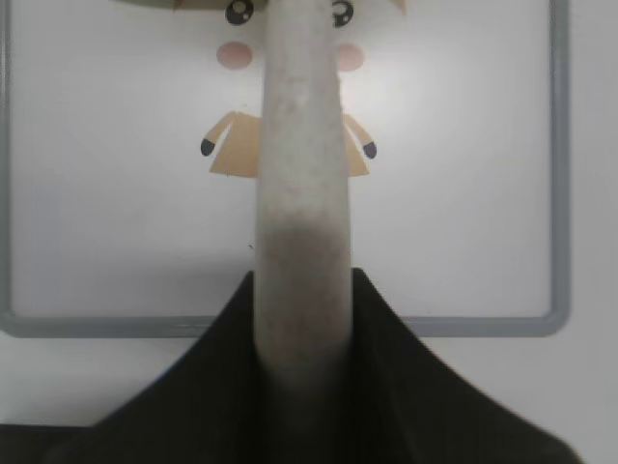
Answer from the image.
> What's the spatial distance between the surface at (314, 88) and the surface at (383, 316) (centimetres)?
4.6 centimeters
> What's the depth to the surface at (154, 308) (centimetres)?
18.5 centimeters
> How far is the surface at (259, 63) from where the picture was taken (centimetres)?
18.2 centimeters
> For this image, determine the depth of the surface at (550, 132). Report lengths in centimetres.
18.5 centimeters
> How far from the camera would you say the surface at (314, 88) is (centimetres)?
8.6 centimeters
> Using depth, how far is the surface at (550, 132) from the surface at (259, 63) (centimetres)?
11.6 centimeters
